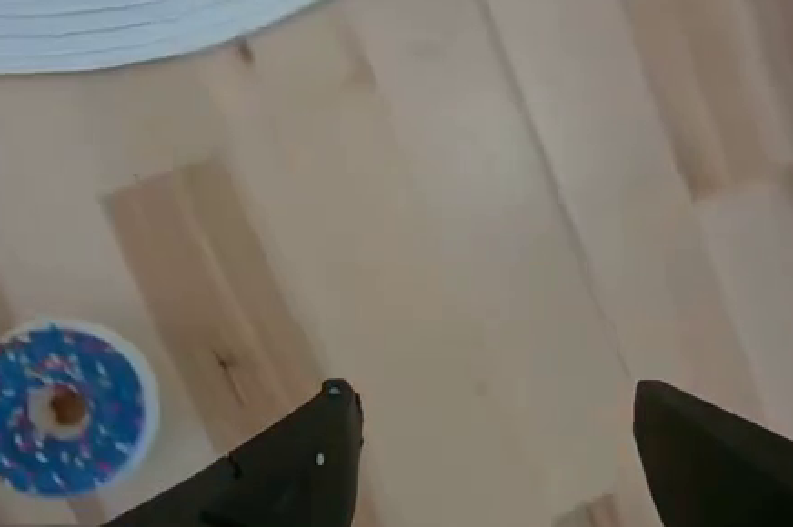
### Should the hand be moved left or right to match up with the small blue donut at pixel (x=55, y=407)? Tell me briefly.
left

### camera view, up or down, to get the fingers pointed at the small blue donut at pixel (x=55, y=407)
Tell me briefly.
Shift down.

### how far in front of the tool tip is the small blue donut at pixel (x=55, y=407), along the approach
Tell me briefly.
36 millimetres from the fingertips.

